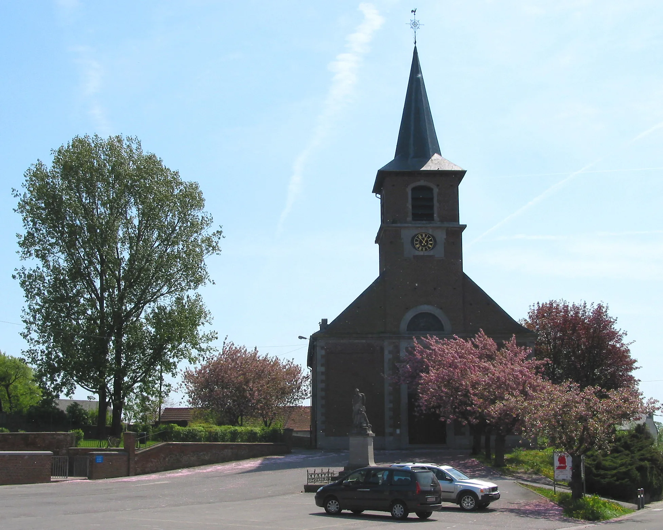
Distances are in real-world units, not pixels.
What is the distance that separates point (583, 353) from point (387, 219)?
15.2 metres

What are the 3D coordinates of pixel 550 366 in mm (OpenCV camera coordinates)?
(13843, 6375, 46562)

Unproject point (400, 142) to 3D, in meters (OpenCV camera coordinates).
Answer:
(4.21, -7.54, 45.31)

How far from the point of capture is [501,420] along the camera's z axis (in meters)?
29.8

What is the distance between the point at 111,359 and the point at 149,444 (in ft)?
18.2

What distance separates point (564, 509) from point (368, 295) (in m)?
22.4

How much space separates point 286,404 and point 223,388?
8.90 m

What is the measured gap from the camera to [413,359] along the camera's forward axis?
38.3 meters

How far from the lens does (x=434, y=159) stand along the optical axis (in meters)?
44.3

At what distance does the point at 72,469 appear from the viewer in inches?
1179

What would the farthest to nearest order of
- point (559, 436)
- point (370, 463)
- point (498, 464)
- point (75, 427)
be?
point (75, 427) > point (498, 464) > point (370, 463) > point (559, 436)

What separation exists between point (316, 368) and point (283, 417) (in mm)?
19230

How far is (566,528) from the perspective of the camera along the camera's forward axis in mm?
17766

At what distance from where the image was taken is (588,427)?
20844 mm

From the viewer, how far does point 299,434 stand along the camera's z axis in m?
57.8

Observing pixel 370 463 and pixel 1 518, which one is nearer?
pixel 1 518

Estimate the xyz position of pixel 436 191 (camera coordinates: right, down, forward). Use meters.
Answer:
(6.16, -4.32, 43.31)

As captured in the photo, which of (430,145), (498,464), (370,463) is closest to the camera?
(370,463)

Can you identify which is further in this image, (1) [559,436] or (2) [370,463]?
(2) [370,463]

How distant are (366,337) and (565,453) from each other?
19888 millimetres

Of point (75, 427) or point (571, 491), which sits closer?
point (571, 491)

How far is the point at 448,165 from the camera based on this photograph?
4369 centimetres

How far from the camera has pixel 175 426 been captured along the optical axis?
34.4 metres
